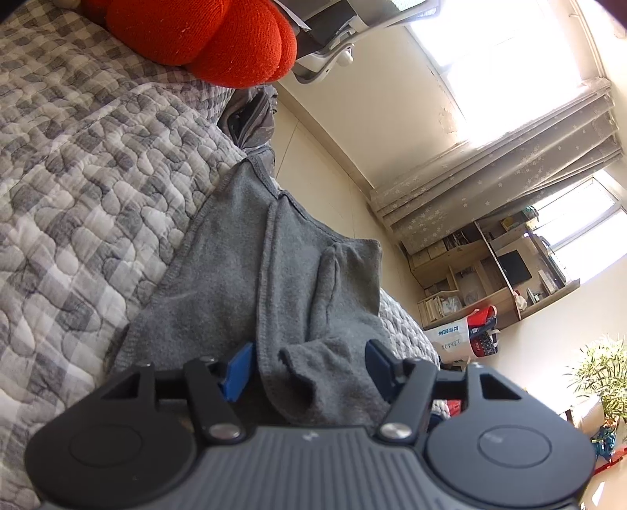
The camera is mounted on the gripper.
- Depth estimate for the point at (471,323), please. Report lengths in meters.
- I'd estimate 1.676m.
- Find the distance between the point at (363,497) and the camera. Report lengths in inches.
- Around 1.6in.
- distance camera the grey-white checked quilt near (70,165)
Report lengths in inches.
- Somewhere near 4.7in.
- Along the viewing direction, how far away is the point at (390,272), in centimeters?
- It's 195.9cm away.
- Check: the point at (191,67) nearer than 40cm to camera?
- Yes.
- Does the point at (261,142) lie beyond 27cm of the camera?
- Yes.
